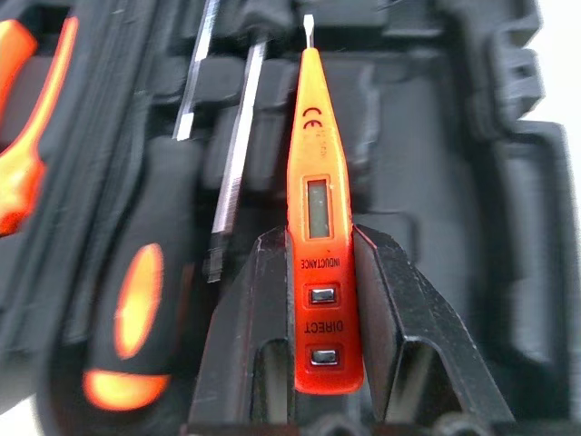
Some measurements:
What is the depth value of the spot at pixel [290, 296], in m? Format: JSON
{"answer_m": 0.066}
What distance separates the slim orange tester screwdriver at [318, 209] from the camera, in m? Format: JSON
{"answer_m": 0.090}
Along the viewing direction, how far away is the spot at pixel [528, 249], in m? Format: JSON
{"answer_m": 0.093}
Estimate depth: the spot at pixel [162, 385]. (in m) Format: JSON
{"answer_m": 0.093}
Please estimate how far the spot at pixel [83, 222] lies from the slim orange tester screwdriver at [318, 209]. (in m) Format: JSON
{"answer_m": 0.067}
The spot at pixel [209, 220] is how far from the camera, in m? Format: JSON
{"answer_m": 0.110}
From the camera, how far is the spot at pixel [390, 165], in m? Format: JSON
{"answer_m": 0.120}
